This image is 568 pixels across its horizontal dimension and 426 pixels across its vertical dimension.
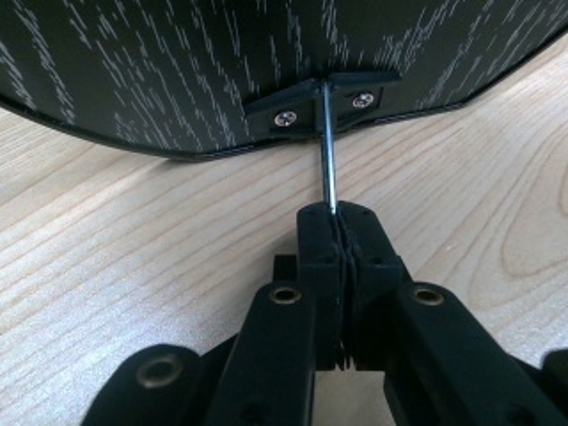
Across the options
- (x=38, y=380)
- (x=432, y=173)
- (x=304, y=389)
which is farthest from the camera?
(x=432, y=173)

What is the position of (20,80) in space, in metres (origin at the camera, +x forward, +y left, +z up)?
(0.069, 0.047, 0.024)

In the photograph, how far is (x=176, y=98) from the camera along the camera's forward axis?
8.4 cm

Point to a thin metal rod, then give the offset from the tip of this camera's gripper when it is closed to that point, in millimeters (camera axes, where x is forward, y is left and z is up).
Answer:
(327, 148), offset (-13, 2, 23)

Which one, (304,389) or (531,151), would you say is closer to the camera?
(304,389)

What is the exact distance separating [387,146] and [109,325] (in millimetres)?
103

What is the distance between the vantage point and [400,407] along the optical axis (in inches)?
2.72

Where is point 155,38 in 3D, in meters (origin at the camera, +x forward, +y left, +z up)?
(0.068, 0.023, 0.031)

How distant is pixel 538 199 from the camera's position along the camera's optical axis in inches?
4.61

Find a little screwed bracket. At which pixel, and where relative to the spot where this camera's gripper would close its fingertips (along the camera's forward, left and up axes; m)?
(325, 100), offset (-0.021, 0.004, 0.033)

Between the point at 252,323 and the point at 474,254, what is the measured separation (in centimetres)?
7.5

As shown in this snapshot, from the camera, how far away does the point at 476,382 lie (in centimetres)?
5.0

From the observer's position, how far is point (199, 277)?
0.112 metres

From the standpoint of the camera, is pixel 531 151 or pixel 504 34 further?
pixel 531 151

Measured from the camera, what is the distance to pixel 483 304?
101 mm

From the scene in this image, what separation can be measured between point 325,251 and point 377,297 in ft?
0.045

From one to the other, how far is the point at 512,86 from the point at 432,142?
4.5cm

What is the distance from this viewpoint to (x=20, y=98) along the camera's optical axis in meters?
0.073

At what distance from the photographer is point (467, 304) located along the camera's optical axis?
3.99 inches
